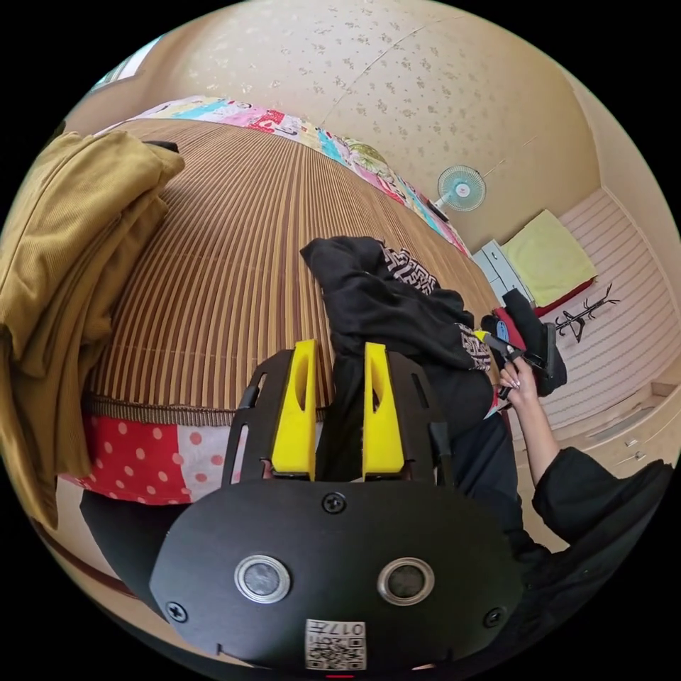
Any idea how far point [338, 255] is from point [237, 255]? I need it in centimetres. Roughly is fine.

15 cm

What's the depth to point [237, 255]? I need it in centimetres. Roughly is fine.

24 cm

Say whether point [338, 255] sits closer to the lens than point [242, 326] does.

no

Quick one: depth of point [164, 386]? I need it in centimetres. Roughly is fine.

14 cm

Which has the larger distance to the camera, point [339, 269] or point [345, 186]?

point [345, 186]

